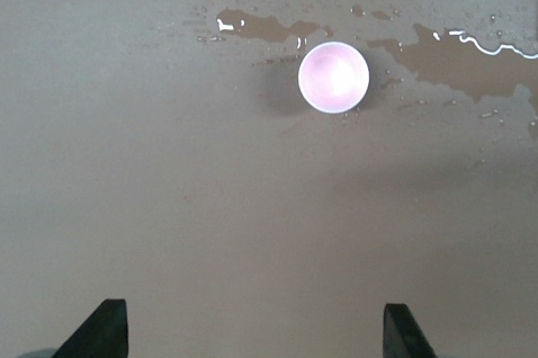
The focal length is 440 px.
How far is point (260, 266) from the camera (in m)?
0.616
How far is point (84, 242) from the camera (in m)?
0.609
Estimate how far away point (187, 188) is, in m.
0.591
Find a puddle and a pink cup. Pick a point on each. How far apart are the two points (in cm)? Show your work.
Puddle: pixel (451, 59), depth ≈ 55.3 cm
Pink cup: pixel (333, 78), depth ≈ 49.9 cm
Gap in the image plane ≈ 16.1 cm
Depth gap = 55.3 − 49.9 = 5.4 cm
Total distance = √(gap in the image plane² + depth gap²) = √(16.1² + 5.4²) = 17.0 cm
